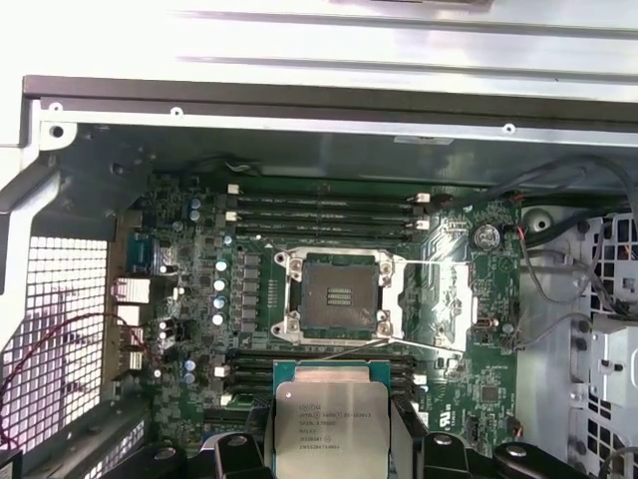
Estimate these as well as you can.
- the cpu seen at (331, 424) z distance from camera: 14 cm.
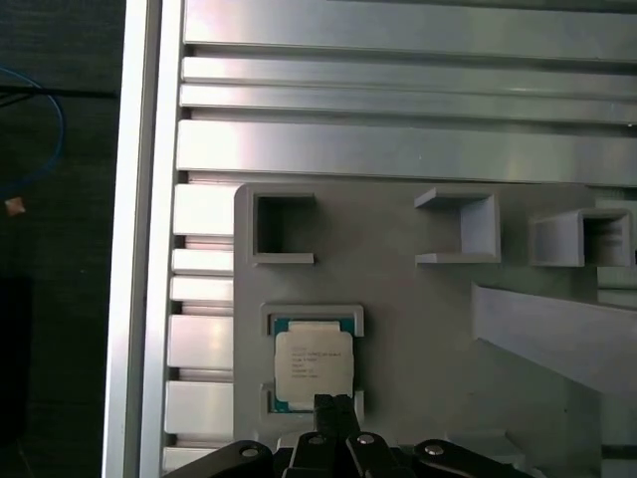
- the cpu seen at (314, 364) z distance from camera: 21 cm.
